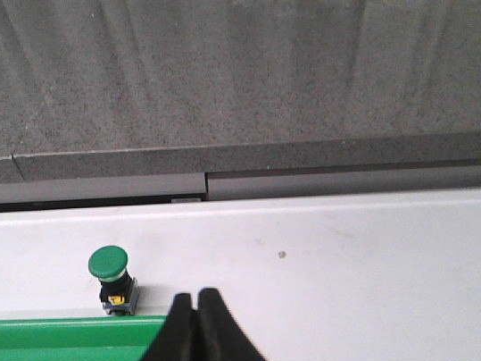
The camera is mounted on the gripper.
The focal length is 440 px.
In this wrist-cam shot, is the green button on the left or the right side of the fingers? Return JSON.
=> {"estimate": "left"}
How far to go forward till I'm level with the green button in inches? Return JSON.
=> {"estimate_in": 10.7}
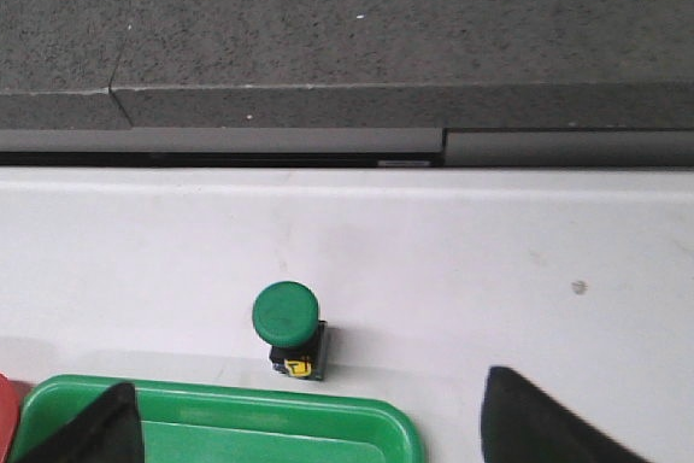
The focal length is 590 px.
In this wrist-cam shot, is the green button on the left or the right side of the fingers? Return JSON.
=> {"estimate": "left"}
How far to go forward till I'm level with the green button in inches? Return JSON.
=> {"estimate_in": 7.5}
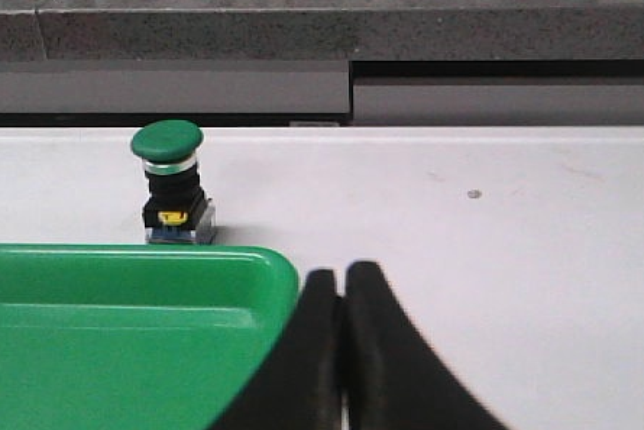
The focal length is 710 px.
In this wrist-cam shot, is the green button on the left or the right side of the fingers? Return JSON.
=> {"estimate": "left"}
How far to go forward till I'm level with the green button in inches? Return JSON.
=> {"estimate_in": 10.2}
